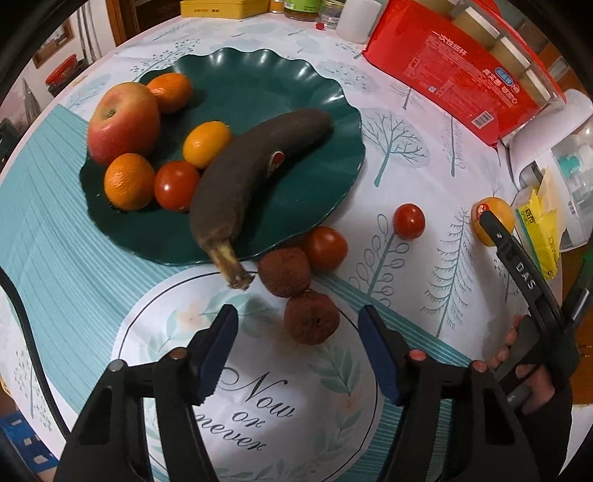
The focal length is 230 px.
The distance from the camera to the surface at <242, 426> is 119 millimeters.
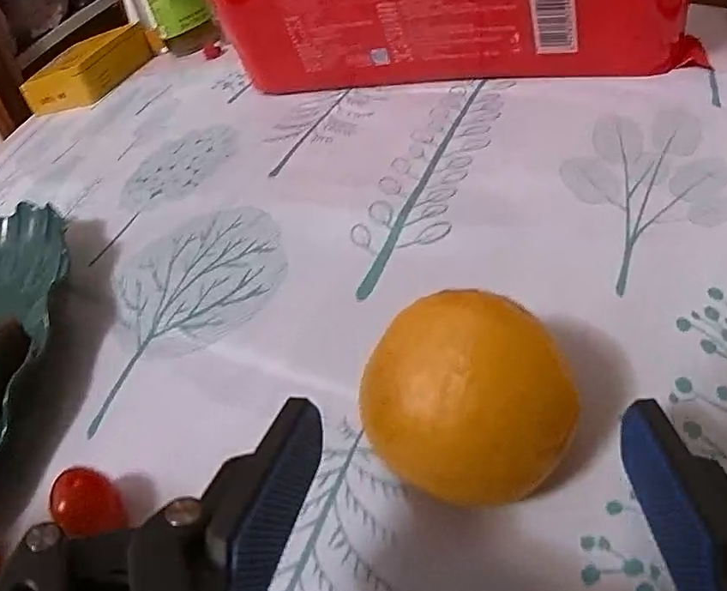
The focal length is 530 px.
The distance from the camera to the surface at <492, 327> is 109 millimeters.
